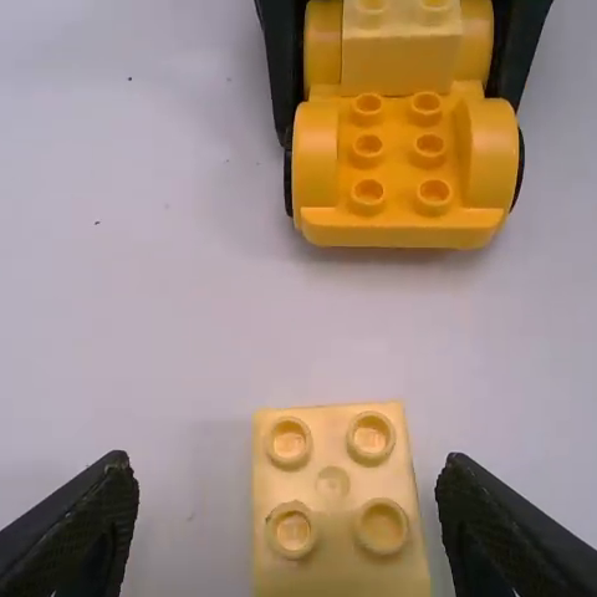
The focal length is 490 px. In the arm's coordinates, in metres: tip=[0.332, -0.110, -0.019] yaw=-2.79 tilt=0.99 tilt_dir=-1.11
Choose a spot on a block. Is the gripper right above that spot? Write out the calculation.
Block: pixel (336, 561)
Where the gripper would land: (284, 479)
Offset right in the picture ≈ 0.008 m
Offset up in the picture ≈ -0.015 m
Picture right, in the arm's axes = (cos(yaw), sin(yaw)) = (cos(-2.79), sin(-2.79)) = (-0.939, -0.344)
Picture up, in the arm's axes = (-sin(yaw), cos(yaw)) = (0.344, -0.939)
Move = offset right * picture right + offset up * picture up = 0.008 * (-0.939, -0.344) + (-0.015) * (0.344, -0.939) = (-0.013, 0.011) m
Target = tip + move = (0.332, -0.110) + (-0.013, 0.011) = (0.319, -0.099) m
Distance to move = sqrt((-0.013)^2 + 0.011^2) = 0.017 m
Lined up (within 0.02 m)? 0.017 < 0.02, so yes
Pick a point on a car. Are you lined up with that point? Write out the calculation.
Car: pixel (398, 163)
Where the gripper would land: (284, 479)
Offset right in the picture ≈ 0.031 m
Offset up in the picture ≈ 0.078 m
Picture right, in the arm's axes = (cos(yaw), sin(yaw)) = (cos(-2.79), sin(-2.79)) = (-0.939, -0.344)
Picture up, in the arm's axes = (-sin(yaw), cos(yaw)) = (0.344, -0.939)
Move = offset right * picture right + offset up * picture up = 0.031 * (-0.939, -0.344) + 0.078 * (0.344, -0.939) = (-0.002, -0.084) m
Target = tip + move = (0.332, -0.110) + (-0.002, -0.084) = (0.330, -0.194) m
Distance to move = sqrt((-0.002)^2 + (-0.084)^2) = 0.084 m
Lined up (within 0.02 m)? 0.084 >= 0.02, so no
